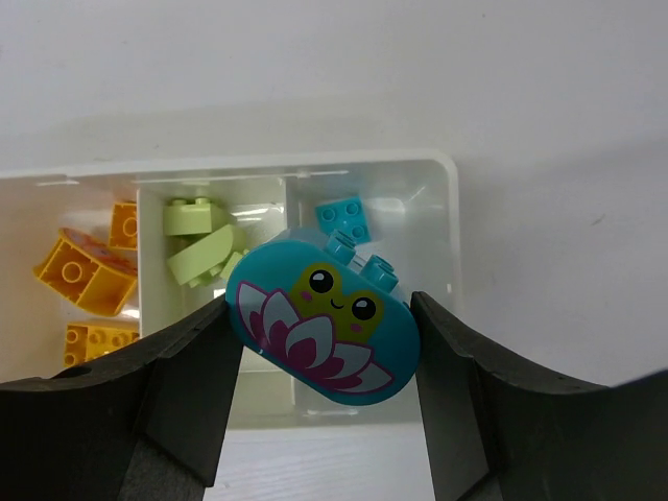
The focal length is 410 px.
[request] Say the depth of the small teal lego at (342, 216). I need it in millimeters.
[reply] 273 millimeters
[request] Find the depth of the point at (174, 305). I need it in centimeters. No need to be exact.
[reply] 27 centimeters
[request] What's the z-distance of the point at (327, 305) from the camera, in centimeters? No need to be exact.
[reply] 12 centimeters
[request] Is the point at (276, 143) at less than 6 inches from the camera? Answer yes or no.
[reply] no
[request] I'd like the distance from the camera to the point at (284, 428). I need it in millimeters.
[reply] 204 millimeters
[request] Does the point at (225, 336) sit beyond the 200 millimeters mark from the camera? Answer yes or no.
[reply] no
